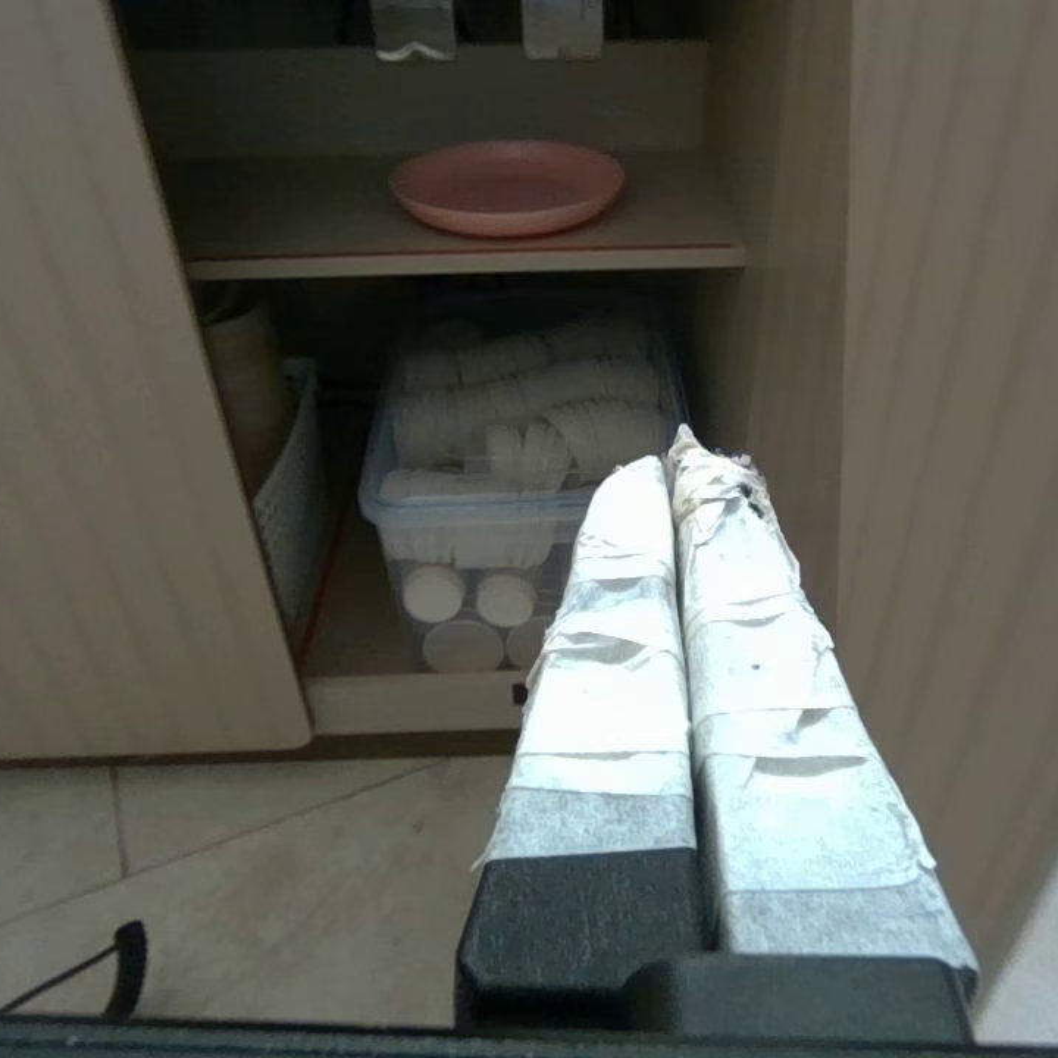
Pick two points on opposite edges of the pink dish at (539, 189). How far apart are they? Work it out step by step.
Real size ≈ 19.5 cm
Edges: (393, 189), (620, 189)
Size in the image = 620 − 393 = 227 px
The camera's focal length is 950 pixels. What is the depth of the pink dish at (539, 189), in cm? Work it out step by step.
Depth = focal length × real size / size in the image = 950 × 19.5 / 227 = 81.6 cm
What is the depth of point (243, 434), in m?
0.966
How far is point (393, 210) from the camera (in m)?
0.817
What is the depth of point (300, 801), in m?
0.936
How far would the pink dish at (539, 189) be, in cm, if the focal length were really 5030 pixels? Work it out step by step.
Depth = focal length × real size / size in the image = 5030 × 19.5 / 227 = 432.1 cm
